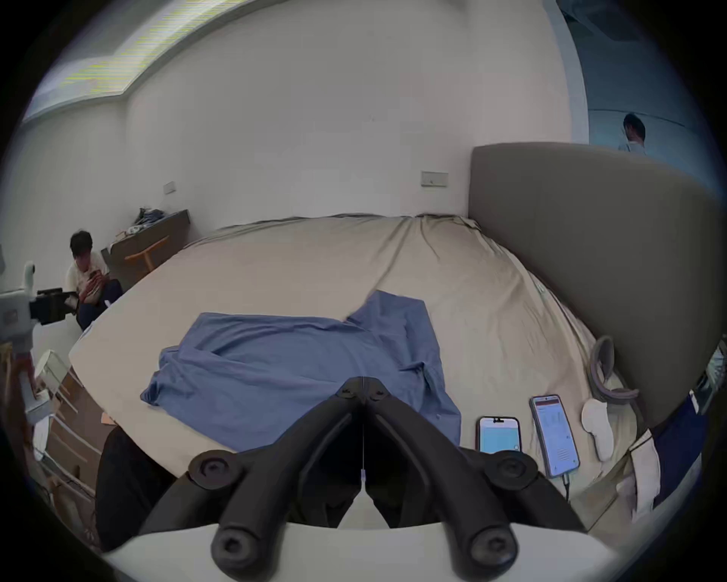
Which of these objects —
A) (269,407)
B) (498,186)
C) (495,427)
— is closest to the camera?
(495,427)

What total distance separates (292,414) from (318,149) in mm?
1432

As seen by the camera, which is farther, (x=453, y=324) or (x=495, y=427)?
(x=453, y=324)

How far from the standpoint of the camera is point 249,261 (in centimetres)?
85.4

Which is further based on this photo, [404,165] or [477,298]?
[404,165]

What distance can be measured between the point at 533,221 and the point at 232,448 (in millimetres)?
1070

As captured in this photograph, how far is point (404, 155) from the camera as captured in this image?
1.177 m

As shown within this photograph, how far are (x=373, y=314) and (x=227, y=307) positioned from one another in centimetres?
44.1

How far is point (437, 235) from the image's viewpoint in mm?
1014

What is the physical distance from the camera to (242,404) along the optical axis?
31.3 cm

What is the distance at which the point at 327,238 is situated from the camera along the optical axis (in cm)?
102.5

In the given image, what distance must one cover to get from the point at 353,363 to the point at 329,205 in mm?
1255

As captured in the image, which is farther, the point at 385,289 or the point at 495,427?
the point at 385,289

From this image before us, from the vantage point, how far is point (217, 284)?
69.9cm

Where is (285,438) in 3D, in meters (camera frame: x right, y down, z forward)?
(-0.027, 0.051, 0.060)

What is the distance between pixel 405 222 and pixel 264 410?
3.914ft

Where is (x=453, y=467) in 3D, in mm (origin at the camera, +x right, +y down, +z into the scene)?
(26, 51, 45)

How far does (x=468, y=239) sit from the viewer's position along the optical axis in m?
0.972

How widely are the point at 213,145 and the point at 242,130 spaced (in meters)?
0.287

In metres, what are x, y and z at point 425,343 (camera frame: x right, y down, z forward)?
(0.126, 0.105, 0.416)

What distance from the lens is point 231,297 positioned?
2.039 feet

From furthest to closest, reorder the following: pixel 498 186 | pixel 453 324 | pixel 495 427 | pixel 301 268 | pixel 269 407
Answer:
pixel 498 186 → pixel 301 268 → pixel 453 324 → pixel 269 407 → pixel 495 427

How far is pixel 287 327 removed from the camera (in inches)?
19.30
